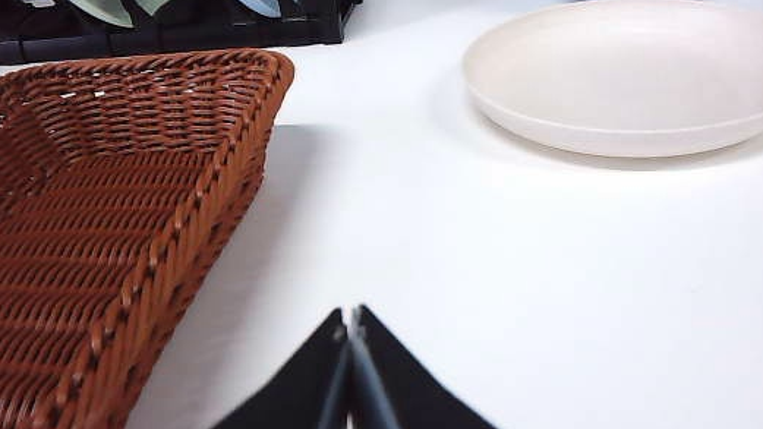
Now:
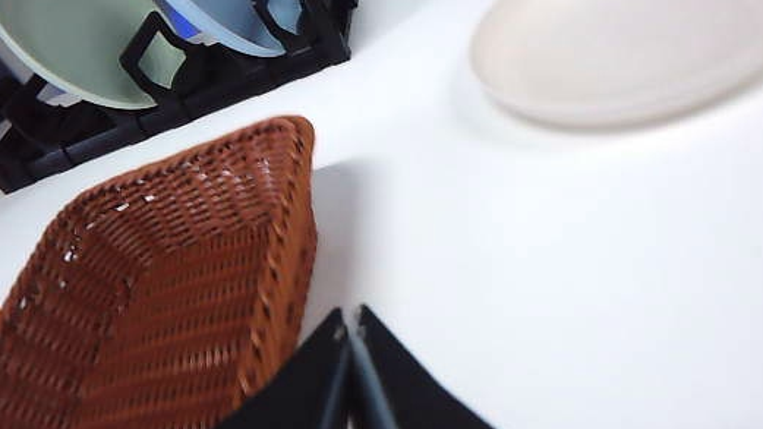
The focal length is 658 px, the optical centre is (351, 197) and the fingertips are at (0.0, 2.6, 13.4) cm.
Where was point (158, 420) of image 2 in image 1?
[36, 302]
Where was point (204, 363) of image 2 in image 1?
[97, 261]
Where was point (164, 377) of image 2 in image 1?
[53, 264]
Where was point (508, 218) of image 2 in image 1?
[464, 212]
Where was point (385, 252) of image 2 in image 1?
[329, 211]
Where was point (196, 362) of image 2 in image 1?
[90, 258]
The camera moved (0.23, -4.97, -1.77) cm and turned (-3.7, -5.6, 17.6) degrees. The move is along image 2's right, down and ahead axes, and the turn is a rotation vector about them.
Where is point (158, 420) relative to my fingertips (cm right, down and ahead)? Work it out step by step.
Same point in image 1: (36, 302)
Lens distortion: small
Corrected for the turn = (36, 302) rotated by (3.7, 5.6, -17.6) degrees = (151, 332)
Parallax in y = 332 − 420 = -88 px
Pixels from centre = 332 − 197 = 135 px
Depth = (focal length × move down − pixels from centre × move ahead) / parallax = (658 × (-4.97) − 135 × (-1.77)) / (-88) = (-3270.26 − (-238.95)) / (-88) = -3031.31 / (-88) = 34.4 cm
Right of the camera = (x − centre x) × depth / focal length = (158 − 351) × 34.4 / 658 = -10.1 cm
Down from the camera = (y − centre y) × depth / focal length = (420 − 197) × 34.4 / 658 = 11.7 cm
From the fingertips = (right, down, depth) − fingertips = (-10.1, 11.7, 34.4) − (0.0, 2.6, 13.4) = (-10.1, 9.1, 21.0) cm
Between the fingers? no
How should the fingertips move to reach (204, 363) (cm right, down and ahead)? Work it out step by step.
Same point in image 1: (97, 261)
Lens distortion: small
Corrected for the turn = (97, 261) rotated by (3.7, 5.6, -17.6) degrees = (192, 279)
Parallax in y = 279 − 363 = -84 px
Pixels from centre = 279 − 197 = 82 px
Depth = (focal length × move down − pixels from centre × move ahead) / parallax = (658 × (-4.97) − 82 × (-1.77)) / (-84) = (-3270.26 − (-145.14)) / (-84) = -3125.12 / (-84) = 37.2 cm
Right of the camera = (x − centre x) × depth / focal length = (204 − 351) × 37.2 / 658 = -8.3 cm
Down from the camera = (y − centre y) × depth / focal length = (363 − 197) × 37.2 / 658 = 9.4 cm
From the fingertips = (right, down, depth) − fingertips = (-8.3, 9.4, 37.2) − (0.0, 2.6, 13.4) = (-8.3, 6.8, 23.8) cm
Between the fingers? no
